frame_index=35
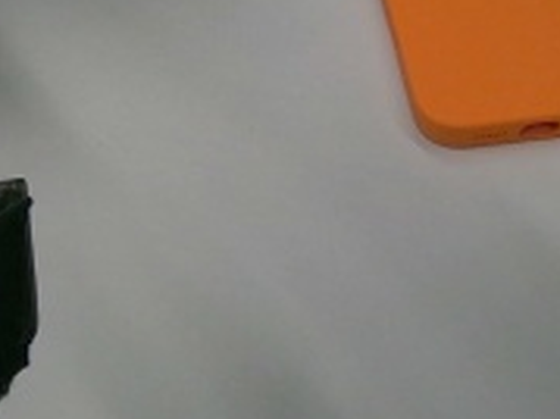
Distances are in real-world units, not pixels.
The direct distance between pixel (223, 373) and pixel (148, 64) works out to 5 in.
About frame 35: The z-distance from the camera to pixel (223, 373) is 7 in.
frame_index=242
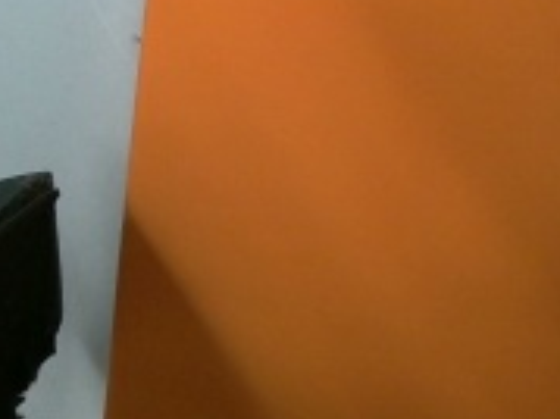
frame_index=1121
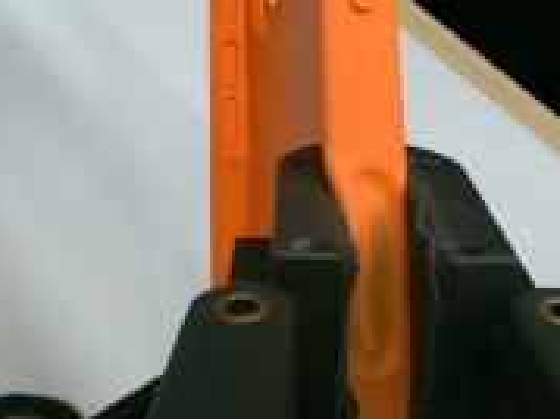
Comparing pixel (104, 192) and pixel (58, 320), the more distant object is pixel (104, 192).
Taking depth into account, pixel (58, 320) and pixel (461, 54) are 15 in apart.
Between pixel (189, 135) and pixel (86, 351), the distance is 4 in.
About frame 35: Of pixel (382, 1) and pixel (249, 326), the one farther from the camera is pixel (382, 1).
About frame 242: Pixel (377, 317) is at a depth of 4 in.
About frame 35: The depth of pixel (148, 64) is 10 in.
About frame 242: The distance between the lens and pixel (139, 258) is 4 in.
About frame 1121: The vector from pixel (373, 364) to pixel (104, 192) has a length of 7 in.
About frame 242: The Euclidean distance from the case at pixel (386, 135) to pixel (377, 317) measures 1 in.
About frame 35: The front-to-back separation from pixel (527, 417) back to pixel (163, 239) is 2 in.
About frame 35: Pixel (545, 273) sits 7 in from the camera.
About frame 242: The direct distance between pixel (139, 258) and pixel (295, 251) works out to 1 in.
